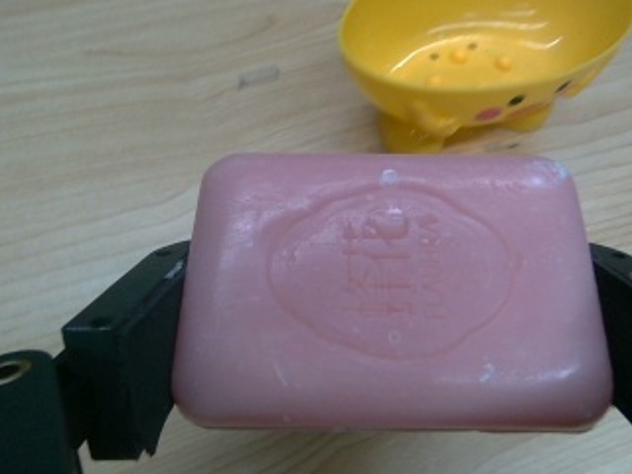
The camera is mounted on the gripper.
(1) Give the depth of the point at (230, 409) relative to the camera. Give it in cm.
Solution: The camera is 7.1 centimetres from the point at (230, 409).
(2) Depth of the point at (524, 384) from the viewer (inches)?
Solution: Close to 2.7 inches.
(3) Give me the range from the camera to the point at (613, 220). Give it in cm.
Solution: About 18.7 centimetres from the camera.
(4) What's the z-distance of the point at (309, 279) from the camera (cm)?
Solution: That's 7.6 centimetres.
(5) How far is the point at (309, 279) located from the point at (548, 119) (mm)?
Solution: About 191 millimetres, straight-line.
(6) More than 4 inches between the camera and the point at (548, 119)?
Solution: Yep.
